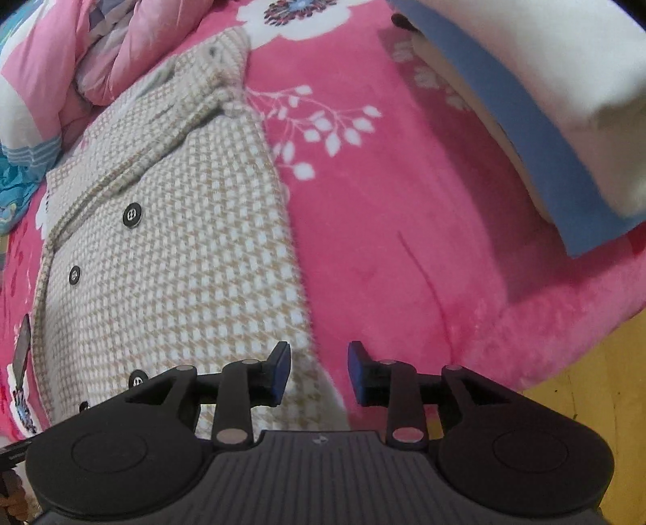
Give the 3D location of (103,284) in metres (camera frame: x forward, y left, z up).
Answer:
(0.257, 0.224, -0.008)

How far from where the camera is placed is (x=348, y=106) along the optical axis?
0.240m

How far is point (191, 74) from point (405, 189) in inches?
11.95

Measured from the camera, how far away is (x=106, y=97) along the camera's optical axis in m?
0.421

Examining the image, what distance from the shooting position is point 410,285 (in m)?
0.185

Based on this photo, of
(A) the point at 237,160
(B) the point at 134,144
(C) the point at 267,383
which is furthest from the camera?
(B) the point at 134,144

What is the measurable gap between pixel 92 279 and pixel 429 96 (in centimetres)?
38.5

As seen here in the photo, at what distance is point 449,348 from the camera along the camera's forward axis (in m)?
0.168

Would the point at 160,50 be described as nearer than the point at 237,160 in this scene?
No

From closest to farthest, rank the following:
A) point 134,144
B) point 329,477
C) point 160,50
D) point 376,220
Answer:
point 329,477, point 376,220, point 134,144, point 160,50

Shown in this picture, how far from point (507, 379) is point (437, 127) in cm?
19.2

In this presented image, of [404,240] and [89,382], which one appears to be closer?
[404,240]

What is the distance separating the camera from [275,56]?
30.1cm

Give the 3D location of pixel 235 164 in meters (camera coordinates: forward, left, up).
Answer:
(0.245, 0.074, 0.098)

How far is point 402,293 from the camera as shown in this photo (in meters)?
0.185

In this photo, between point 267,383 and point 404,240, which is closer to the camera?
point 267,383

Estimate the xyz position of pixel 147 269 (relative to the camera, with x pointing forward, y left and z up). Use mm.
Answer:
(245, 157, 7)

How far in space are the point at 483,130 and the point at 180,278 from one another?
0.271m

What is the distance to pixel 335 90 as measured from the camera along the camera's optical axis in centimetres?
25.1

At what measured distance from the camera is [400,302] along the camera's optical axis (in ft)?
0.604

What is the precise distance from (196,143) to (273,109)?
0.087 meters

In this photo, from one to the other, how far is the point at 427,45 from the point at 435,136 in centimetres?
11.1

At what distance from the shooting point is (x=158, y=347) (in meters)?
0.214
